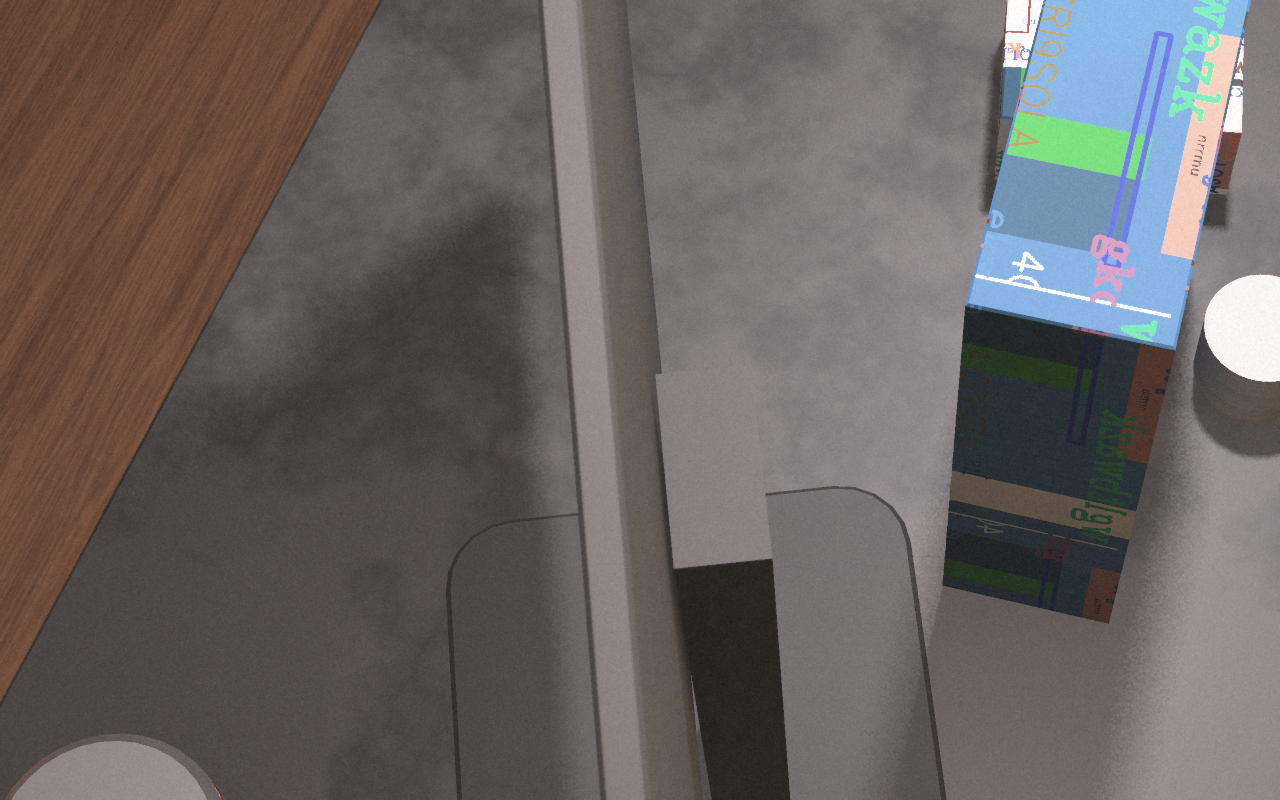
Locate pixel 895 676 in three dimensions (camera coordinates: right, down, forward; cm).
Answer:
(9.0, 9.8, 93.1)

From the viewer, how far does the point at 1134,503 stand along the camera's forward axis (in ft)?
2.777

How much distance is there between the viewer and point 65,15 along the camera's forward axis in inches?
78.06

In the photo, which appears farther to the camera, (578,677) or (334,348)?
(334,348)

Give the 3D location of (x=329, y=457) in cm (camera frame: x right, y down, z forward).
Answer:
(-11.7, 2.2, 99.6)

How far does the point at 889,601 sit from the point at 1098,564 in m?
0.082

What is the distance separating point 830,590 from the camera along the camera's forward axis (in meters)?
0.947

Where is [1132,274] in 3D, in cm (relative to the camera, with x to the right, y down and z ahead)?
(14.2, -3.6, 75.8)

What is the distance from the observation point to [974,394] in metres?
0.808

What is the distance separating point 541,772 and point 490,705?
0.031m

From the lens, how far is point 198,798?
90.4 cm

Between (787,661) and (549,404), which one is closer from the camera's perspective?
(787,661)

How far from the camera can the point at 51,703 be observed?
961 millimetres

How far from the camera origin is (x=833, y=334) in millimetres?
1002

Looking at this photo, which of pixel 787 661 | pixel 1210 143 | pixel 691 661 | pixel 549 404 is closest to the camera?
pixel 691 661

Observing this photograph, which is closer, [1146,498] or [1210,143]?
[1210,143]

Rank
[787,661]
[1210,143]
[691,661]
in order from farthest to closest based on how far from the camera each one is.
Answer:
[787,661]
[1210,143]
[691,661]

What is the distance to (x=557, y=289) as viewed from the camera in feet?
3.345

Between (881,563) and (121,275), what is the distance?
1048 mm

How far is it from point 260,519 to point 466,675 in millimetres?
106

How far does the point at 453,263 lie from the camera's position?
1028mm

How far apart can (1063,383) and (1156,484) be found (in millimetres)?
195

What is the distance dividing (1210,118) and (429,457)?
0.344m
